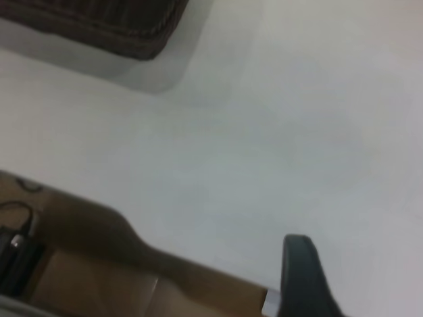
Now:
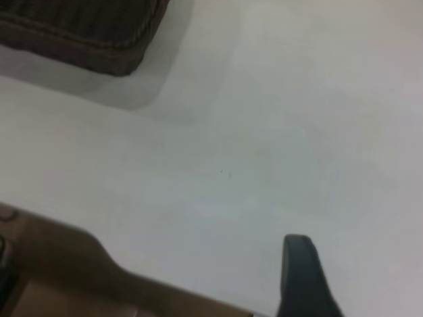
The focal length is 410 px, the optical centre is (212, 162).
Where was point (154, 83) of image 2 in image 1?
[177, 67]
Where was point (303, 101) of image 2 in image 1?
[323, 85]
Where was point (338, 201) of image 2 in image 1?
[354, 184]
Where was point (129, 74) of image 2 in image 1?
[153, 58]
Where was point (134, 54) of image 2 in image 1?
[159, 41]
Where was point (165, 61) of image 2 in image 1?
[188, 45]
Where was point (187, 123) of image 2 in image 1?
[208, 107]
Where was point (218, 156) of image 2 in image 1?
[238, 139]
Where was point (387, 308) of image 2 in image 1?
[396, 288]
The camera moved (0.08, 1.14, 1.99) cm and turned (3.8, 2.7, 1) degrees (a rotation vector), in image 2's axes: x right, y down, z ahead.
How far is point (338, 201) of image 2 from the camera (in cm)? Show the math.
Same point in image 1: (354, 184)
Lens distortion: small
Corrected for the turn = (354, 184) rotated by (-3.8, -2.7, -1) degrees = (334, 209)
Shift in y = 209 - 201 = 8 px, too small to triangulate
Depth ≈ 44.5 cm
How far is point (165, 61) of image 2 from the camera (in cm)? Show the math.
Same point in image 1: (188, 45)
Lens distortion: small
Corrected for the turn = (188, 45) rotated by (-3.8, -2.7, -1) degrees = (167, 74)
Shift in y = 74 - 61 = 13 px
Pixels from centre = 74 - 162 = -88 px
Depth = (focal length · move down - pixels from centre · move ahead) / shift = (410 · 1.14 - (-88) · 1.99) / 13 = (467.4 - (-175.12)) / 13 = 642.52 / 13 = 49.4 cm
